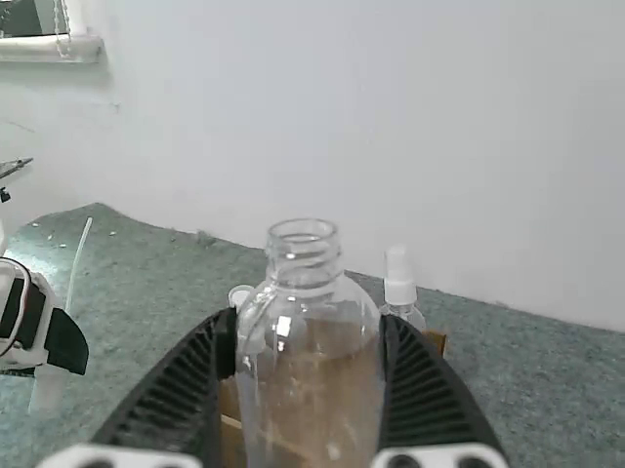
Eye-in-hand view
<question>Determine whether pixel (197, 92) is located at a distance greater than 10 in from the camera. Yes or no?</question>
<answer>yes</answer>
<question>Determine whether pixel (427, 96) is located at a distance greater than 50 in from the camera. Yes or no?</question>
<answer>no</answer>
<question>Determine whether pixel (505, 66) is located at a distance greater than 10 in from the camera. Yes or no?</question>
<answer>yes</answer>
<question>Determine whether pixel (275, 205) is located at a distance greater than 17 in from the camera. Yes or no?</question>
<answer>yes</answer>
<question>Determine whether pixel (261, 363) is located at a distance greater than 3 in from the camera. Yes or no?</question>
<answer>yes</answer>
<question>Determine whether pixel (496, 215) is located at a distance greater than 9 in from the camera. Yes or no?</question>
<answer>yes</answer>
